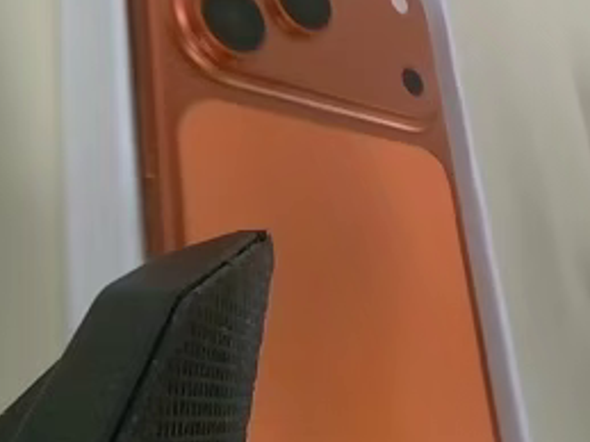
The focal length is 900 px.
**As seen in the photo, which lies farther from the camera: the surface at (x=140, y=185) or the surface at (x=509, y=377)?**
The surface at (x=509, y=377) is more distant.

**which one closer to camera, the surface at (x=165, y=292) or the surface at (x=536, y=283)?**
Should be the surface at (x=165, y=292).

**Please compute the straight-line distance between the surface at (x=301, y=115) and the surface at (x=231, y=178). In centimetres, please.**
The distance is about 2.7 centimeters.

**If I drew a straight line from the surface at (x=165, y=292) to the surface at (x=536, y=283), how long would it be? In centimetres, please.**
It comes to 20.0 centimeters.

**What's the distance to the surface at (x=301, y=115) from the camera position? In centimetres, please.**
I'd estimate 18.3 centimeters.

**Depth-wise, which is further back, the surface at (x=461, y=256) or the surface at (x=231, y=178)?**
The surface at (x=461, y=256), it's more distant.

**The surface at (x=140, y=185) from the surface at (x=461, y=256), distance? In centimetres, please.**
8.6 centimeters or so.

